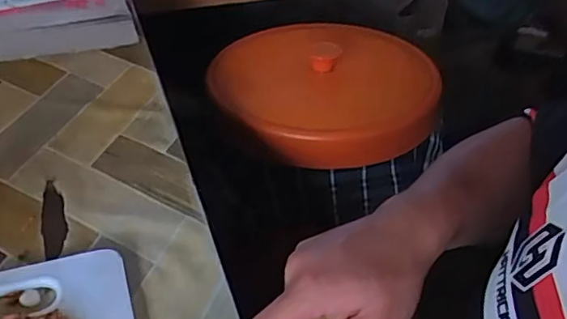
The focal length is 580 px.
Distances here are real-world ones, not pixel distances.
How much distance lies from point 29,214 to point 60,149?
0.09 metres

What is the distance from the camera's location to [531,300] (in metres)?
0.27

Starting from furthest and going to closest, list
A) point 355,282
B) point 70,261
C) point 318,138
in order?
1. point 318,138
2. point 70,261
3. point 355,282

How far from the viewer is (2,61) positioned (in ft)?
2.14

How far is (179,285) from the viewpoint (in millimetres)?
429

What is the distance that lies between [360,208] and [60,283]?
410 mm

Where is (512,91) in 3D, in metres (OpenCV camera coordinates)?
(0.638, -0.191, 1.610)

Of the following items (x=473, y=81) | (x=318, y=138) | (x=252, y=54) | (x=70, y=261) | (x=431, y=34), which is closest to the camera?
(x=70, y=261)

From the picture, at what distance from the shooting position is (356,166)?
0.73m

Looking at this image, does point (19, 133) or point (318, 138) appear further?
point (318, 138)

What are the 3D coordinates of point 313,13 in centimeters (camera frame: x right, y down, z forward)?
(6.8, -32.9, 129.8)

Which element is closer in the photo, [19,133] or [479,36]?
[19,133]

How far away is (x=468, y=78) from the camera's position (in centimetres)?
155.7

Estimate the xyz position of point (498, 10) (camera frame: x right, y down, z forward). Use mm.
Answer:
(606, -421, 1627)

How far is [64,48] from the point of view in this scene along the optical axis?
0.67 m

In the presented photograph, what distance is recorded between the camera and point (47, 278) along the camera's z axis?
1.378 ft

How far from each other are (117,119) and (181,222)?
16.8cm

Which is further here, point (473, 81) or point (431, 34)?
point (473, 81)

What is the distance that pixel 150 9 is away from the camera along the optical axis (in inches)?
35.57

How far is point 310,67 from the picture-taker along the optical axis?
2.678 feet

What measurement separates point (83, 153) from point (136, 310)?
192 mm

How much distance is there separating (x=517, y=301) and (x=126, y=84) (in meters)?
0.48

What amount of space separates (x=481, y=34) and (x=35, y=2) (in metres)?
1.25
